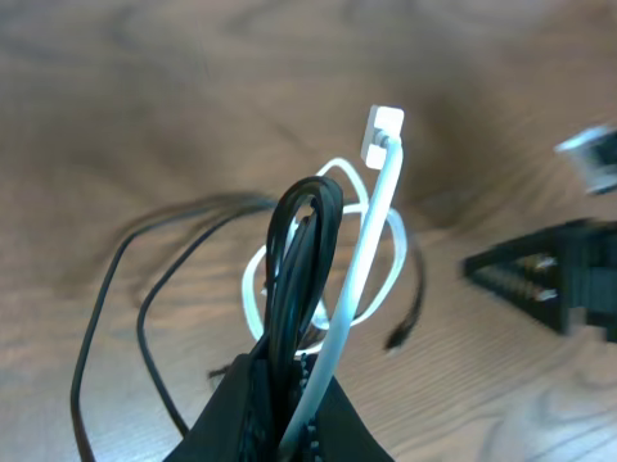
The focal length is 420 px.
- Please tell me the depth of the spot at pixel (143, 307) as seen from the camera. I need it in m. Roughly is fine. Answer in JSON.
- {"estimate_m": 0.29}
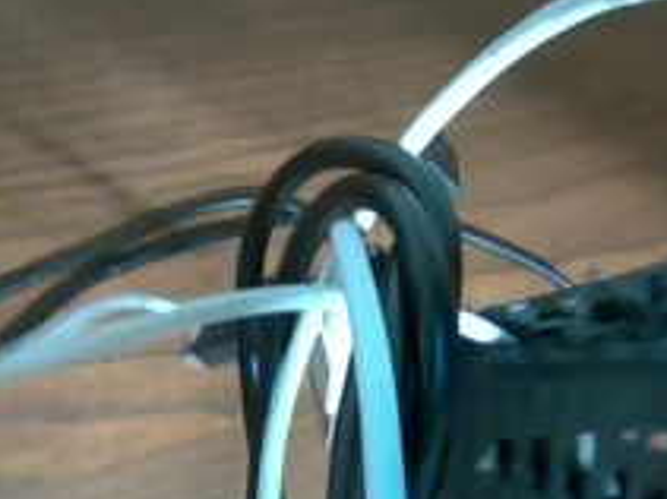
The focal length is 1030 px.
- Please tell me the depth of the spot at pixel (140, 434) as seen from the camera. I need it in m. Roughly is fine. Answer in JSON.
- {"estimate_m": 0.31}
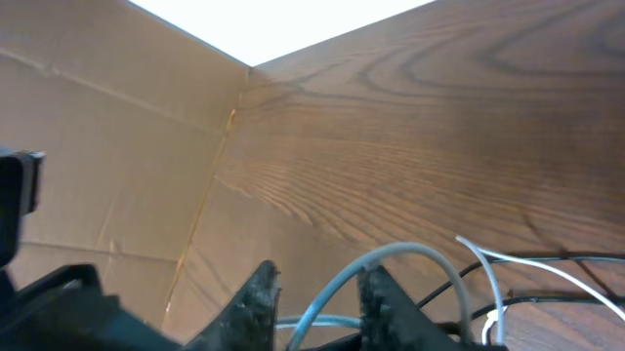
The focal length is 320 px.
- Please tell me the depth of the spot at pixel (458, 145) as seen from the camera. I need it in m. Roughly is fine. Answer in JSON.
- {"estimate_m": 0.34}
